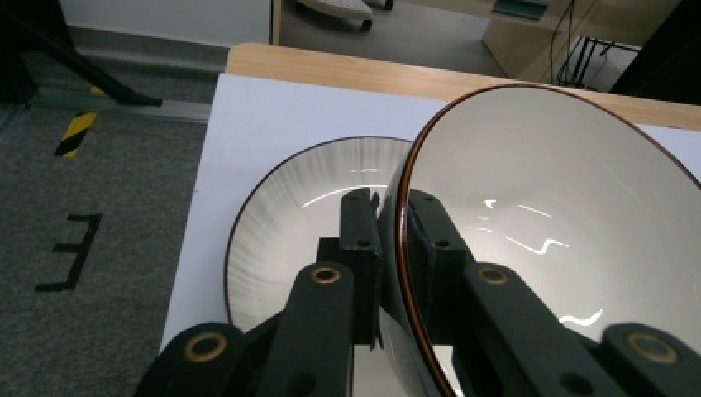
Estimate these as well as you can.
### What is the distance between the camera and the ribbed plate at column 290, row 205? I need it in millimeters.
204 mm

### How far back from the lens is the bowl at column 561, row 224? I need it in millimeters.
150 mm

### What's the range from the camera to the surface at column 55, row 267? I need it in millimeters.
792 mm

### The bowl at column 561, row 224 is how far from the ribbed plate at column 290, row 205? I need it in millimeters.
134 mm

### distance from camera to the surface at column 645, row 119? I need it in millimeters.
450 mm

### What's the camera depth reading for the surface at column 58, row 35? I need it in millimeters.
985 mm

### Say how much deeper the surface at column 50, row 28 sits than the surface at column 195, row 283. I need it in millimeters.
787 mm

